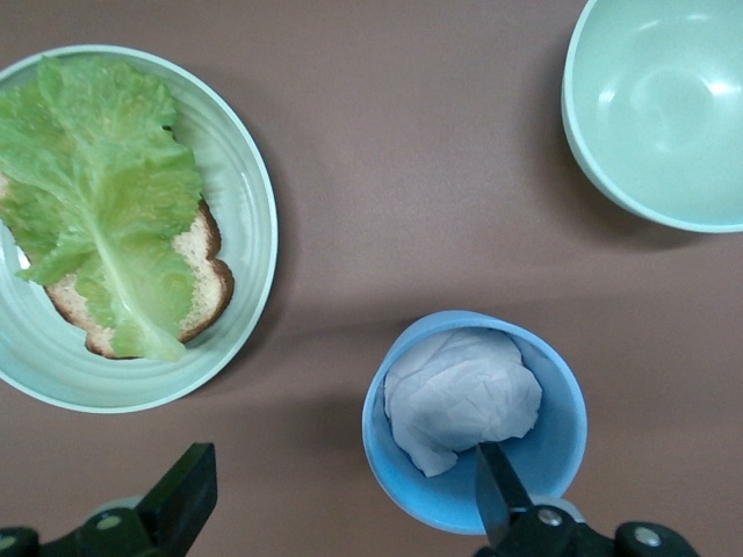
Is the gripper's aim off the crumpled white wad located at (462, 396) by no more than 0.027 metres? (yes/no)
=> No.
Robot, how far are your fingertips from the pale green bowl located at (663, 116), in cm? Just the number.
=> 23.3
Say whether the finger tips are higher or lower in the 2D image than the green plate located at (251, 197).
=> Lower.
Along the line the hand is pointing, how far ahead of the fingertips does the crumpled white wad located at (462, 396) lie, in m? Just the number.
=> 0.041
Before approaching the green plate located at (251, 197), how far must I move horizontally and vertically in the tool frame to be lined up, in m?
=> 0.060 to the left; 0.102 up
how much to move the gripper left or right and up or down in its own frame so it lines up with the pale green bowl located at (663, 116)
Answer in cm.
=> 16.3 to the right; 14.4 up
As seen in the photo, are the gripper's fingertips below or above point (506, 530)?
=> Above.
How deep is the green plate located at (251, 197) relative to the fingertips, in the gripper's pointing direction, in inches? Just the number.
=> 3.9
